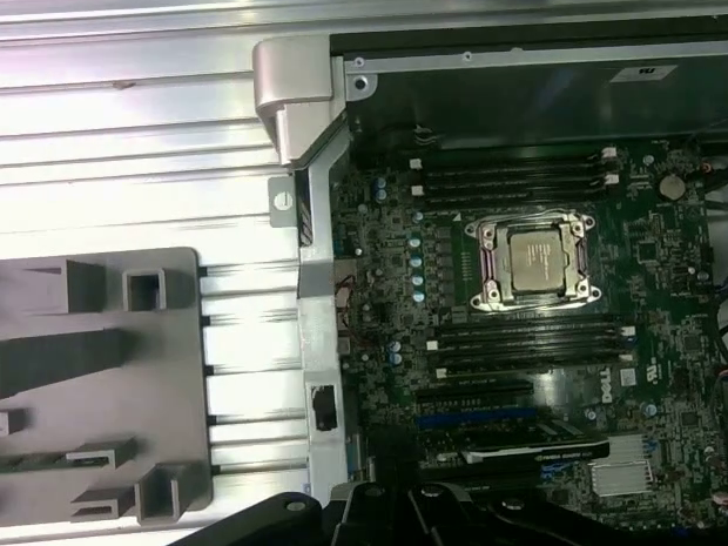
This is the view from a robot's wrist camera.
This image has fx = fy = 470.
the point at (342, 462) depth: 20 centimeters.
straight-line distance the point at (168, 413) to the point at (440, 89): 31 centimeters.
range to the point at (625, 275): 36 centimeters.
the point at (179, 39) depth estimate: 38 centimeters.
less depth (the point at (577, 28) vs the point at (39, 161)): The point at (577, 28).
